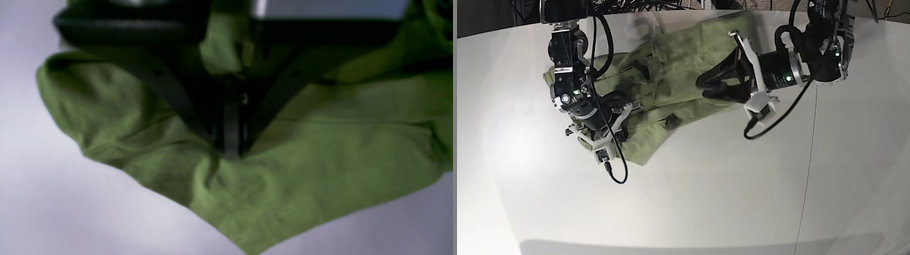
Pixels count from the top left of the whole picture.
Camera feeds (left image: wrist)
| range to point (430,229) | 11 centimeters. |
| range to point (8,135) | 13 centimeters. |
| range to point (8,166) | 13 centimeters. |
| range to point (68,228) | 13 centimeters. |
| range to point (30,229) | 13 centimeters. |
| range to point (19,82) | 12 centimeters. |
